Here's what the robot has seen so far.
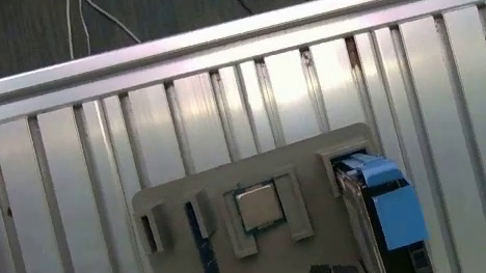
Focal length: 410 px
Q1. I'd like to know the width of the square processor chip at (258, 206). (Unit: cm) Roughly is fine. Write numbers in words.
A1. Three centimetres.

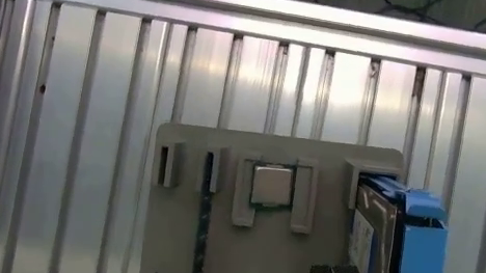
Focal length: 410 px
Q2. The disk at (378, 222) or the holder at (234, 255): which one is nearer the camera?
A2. The disk.

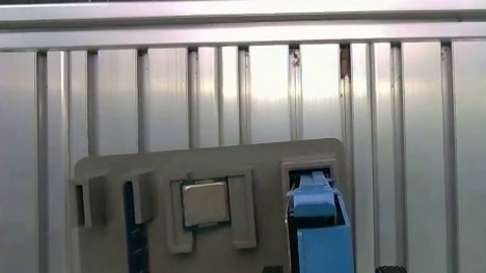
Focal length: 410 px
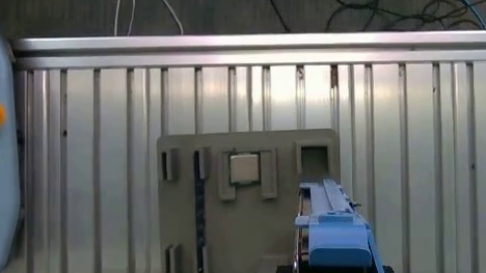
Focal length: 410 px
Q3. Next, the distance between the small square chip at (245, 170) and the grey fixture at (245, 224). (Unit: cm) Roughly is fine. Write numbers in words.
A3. Six centimetres.

